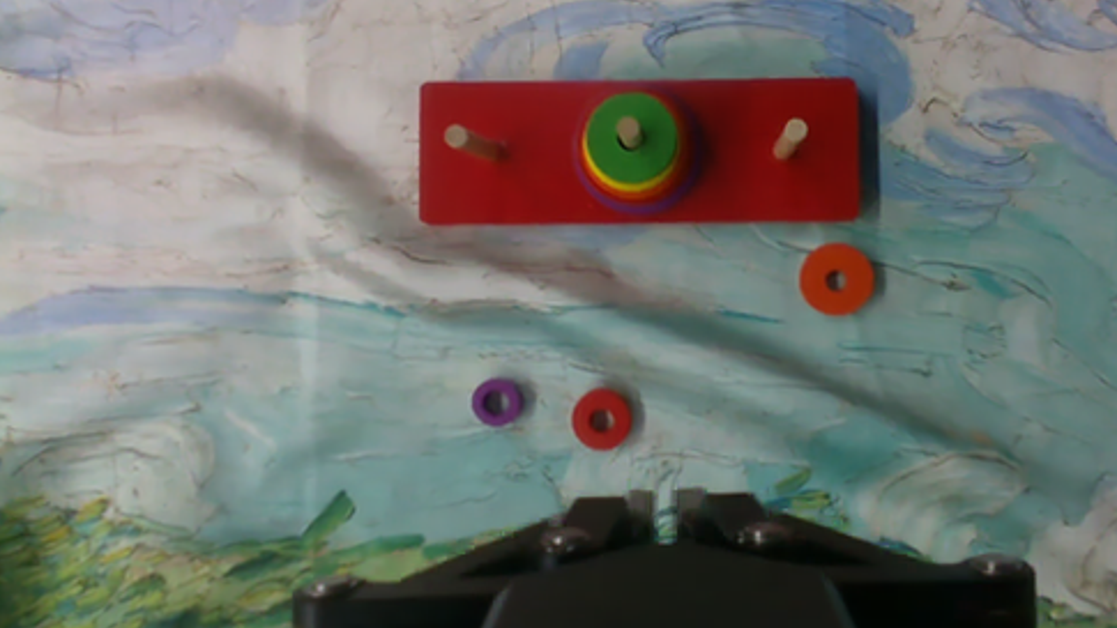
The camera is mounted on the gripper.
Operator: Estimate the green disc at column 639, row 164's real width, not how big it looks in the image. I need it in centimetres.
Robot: That'd be about 3.4 centimetres.
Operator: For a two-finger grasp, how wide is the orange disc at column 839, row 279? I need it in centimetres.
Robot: I'd put it at 3.0 centimetres.
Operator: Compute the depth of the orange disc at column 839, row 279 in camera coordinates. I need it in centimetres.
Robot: It's about 42.5 centimetres away.
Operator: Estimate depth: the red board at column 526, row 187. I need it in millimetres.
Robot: Estimated at 421 millimetres.
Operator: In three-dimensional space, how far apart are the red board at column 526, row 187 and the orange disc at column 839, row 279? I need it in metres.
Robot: 0.133 metres
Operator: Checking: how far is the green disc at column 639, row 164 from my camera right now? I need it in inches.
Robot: That's 15.2 inches.
